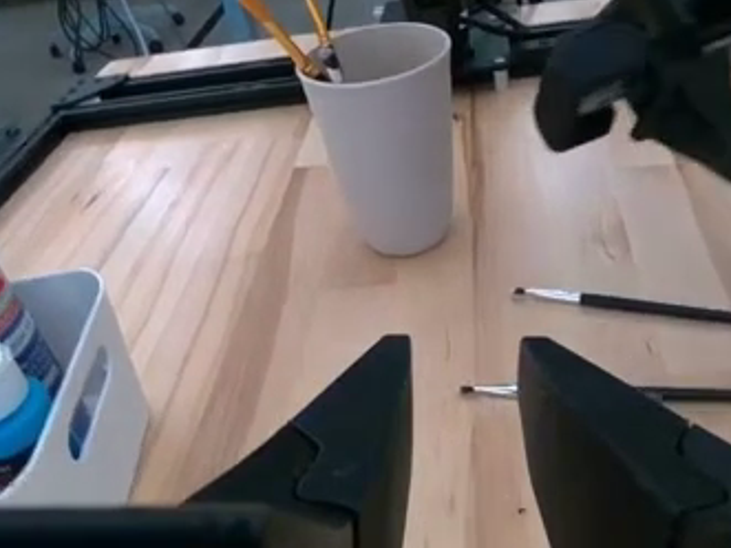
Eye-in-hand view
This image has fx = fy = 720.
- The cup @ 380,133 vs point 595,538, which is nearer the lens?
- That's point 595,538.
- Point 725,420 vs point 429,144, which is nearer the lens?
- That's point 725,420.
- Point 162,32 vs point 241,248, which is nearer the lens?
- That's point 241,248.
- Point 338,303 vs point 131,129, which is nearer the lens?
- That's point 338,303.
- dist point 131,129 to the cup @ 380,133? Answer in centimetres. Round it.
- My estimate is 38 cm.
